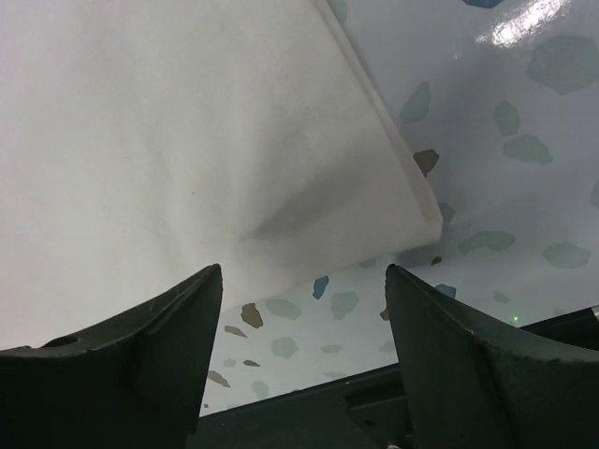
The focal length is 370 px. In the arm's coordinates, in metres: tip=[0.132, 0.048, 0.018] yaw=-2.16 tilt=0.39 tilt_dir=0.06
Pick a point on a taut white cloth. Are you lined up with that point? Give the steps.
Taut white cloth: at (183, 136)
Going straight down, the gripper lands at: (311, 254)
Offset right in the image ≈ -0.050 m
Offset up in the image ≈ 0.051 m
Image right, in the arm's axes = (cos(yaw), sin(yaw)) = (cos(-2.16), sin(-2.16)) = (-0.556, -0.831)
Image up, in the arm's axes = (-sin(yaw), cos(yaw)) = (0.831, -0.556)
Move = offset right · image right + offset up · image up = -0.050 · (-0.556, -0.831) + 0.051 · (0.831, -0.556) = (0.070, 0.013) m
New position = tip + move = (0.132, 0.048) + (0.070, 0.013) = (0.202, 0.061) m
Distance to move = √(0.070² + 0.013²) = 0.071 m
Lined up (within 0.02 m)? 0.071 ≥ 0.02, so no
